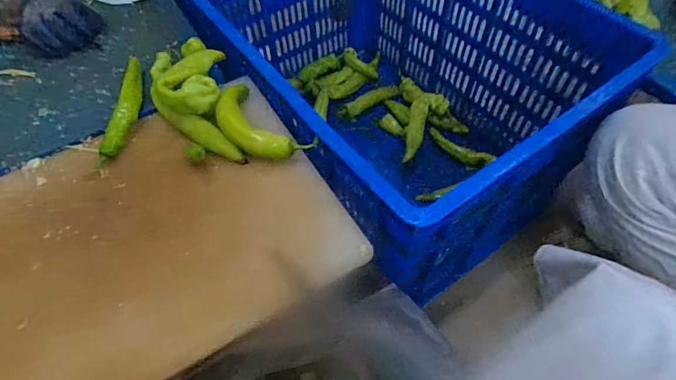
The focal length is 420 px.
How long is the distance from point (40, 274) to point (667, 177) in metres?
0.709

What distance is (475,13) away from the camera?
80.1 cm

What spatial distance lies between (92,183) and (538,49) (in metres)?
0.734

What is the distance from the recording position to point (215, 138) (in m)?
0.549

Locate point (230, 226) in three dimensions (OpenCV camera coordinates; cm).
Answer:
(-13.8, 4.7, 53.9)

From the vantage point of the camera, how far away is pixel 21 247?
1.612 feet

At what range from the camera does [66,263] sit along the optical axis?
0.483 meters

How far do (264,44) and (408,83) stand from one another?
14.23 inches

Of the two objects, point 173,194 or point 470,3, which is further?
point 470,3

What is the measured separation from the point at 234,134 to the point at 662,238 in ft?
1.766

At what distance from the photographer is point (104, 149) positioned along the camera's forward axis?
54.7 cm

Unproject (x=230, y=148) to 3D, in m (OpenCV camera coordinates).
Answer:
(-0.140, -0.055, 0.547)

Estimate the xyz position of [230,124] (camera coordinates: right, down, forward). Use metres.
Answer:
(-0.140, -0.086, 0.544)

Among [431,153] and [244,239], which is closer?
[244,239]

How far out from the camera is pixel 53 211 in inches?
20.29

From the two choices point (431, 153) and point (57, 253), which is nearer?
point (57, 253)

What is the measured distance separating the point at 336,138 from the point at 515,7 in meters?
0.470

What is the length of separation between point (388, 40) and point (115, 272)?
82.6 centimetres

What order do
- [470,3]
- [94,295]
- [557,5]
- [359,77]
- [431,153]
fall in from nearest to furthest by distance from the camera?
1. [94,295]
2. [557,5]
3. [470,3]
4. [431,153]
5. [359,77]

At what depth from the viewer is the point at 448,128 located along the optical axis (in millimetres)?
995

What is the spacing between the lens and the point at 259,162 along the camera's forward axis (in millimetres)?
560

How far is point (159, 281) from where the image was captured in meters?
0.504

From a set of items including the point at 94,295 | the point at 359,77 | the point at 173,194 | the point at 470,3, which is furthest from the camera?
the point at 359,77
